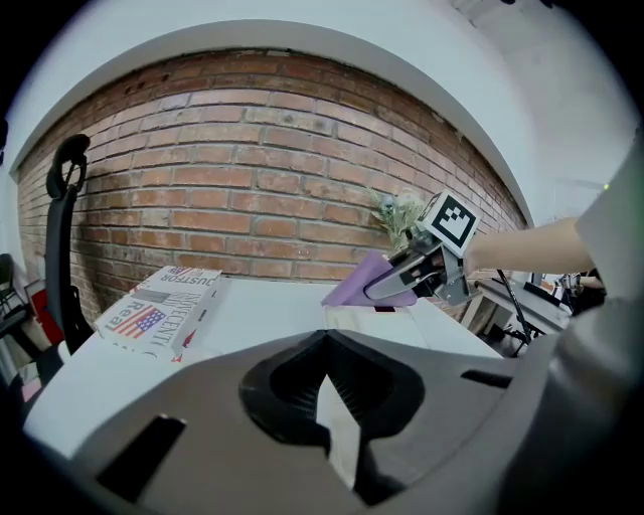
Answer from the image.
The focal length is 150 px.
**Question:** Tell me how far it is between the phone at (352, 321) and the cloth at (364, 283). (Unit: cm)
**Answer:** Close to 6.1 centimeters.

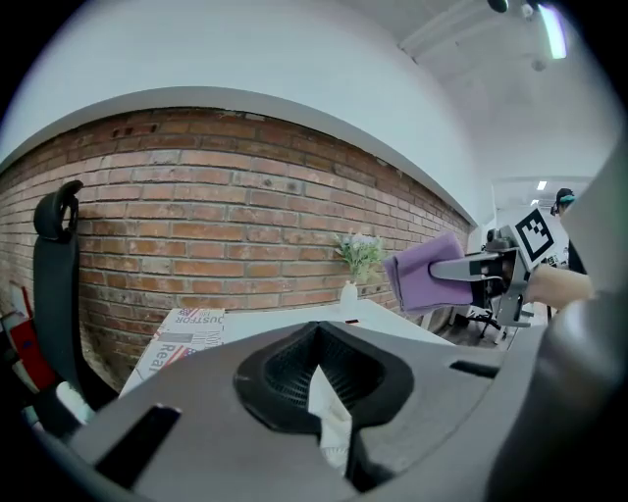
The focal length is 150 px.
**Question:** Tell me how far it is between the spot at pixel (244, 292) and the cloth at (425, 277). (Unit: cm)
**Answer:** Close to 50.4 centimeters.

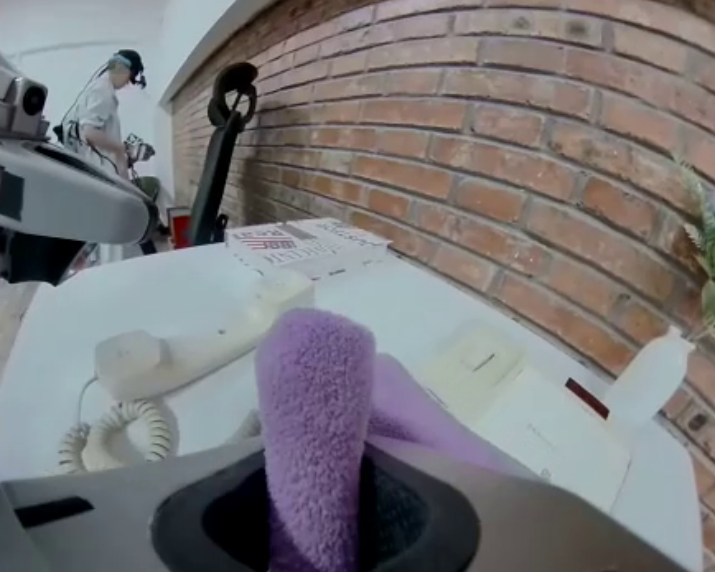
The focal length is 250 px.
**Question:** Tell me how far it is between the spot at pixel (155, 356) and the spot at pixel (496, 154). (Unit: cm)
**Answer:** Close to 48.1 centimeters.

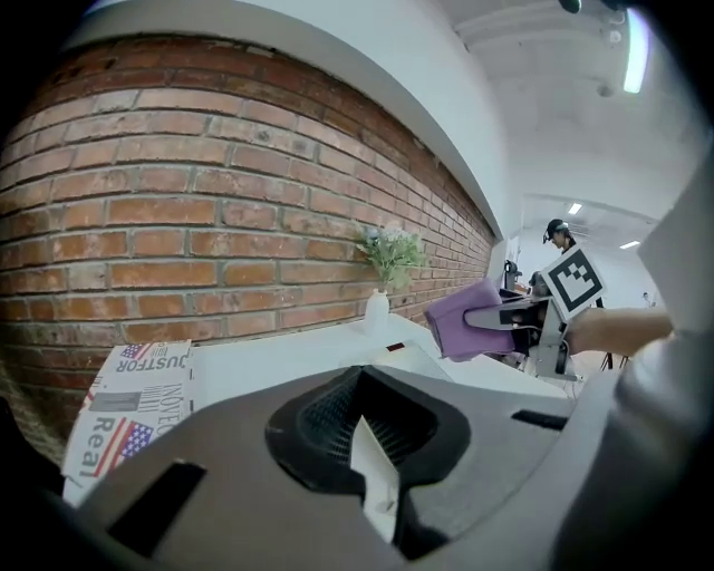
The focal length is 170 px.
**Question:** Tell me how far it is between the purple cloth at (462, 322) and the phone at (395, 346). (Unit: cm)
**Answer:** Close to 12.0 centimeters.

